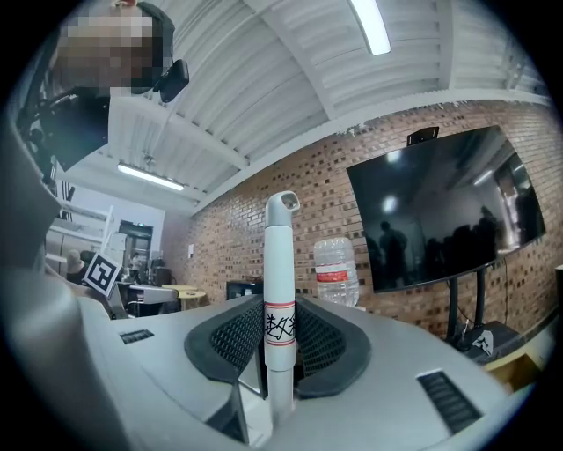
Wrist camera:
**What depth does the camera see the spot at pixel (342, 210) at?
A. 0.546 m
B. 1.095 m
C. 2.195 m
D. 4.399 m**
B. 1.095 m

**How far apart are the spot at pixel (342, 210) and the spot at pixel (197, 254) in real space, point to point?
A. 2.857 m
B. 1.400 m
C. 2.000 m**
A. 2.857 m

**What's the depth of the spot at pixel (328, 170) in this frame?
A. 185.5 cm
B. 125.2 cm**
B. 125.2 cm

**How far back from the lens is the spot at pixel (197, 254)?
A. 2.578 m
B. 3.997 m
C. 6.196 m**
A. 2.578 m

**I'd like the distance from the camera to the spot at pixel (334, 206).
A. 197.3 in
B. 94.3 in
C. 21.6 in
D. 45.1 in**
D. 45.1 in

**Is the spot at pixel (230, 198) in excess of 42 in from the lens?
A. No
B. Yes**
B. Yes

